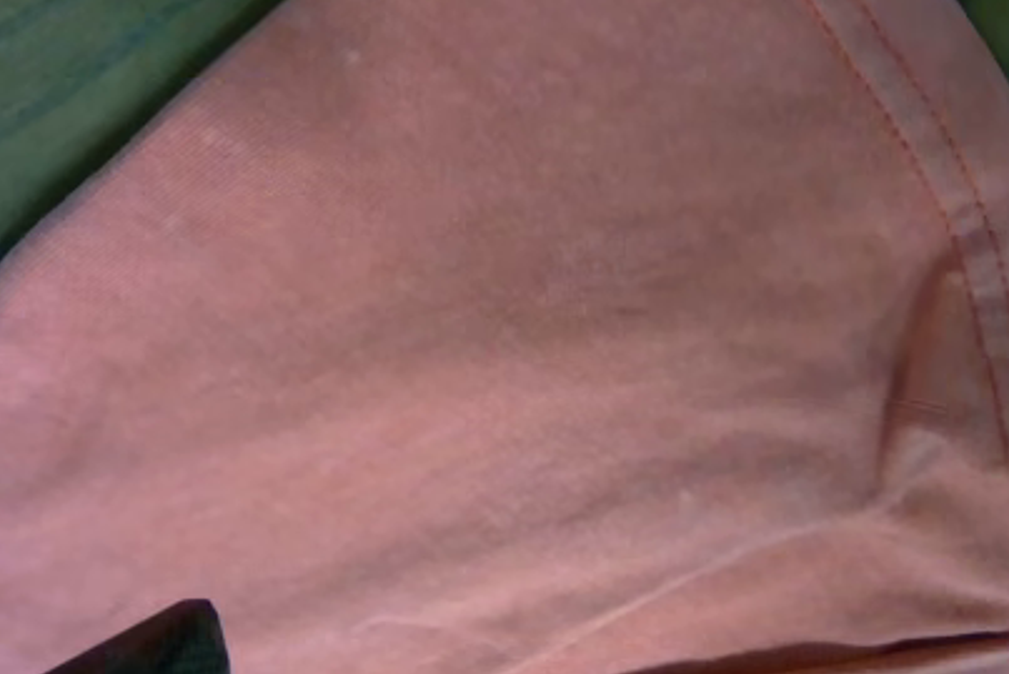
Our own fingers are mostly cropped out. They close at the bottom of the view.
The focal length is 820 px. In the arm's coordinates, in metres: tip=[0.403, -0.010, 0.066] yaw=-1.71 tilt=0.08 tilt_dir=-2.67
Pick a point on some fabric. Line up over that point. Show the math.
Fabric: pixel (539, 357)
Spot straight below the gripper: (602, 355)
Error right in the picture: about -0.012 m
Error up in the picture: about 0.000 m
Picture right, in the arm's axes = (cos(yaw), sin(yaw)) = (cos(-1.71), sin(-1.71)) = (-0.139, -0.990)
Picture up, in the arm's axes = (-sin(yaw), cos(yaw)) = (0.990, -0.139)
Move = error right * picture right + error up * picture up = -0.012 * (-0.139, -0.990) + 0.000 * (0.990, -0.139) = (0.002, 0.012) m
New position = tip + move = (0.403, -0.010) + (0.002, 0.012) = (0.405, 0.002) m
Distance to move = sqrt(0.002^2 + 0.012^2) = 0.012 m
Already lined up (within 0.02 m)? 0.012 < 0.02, so yes
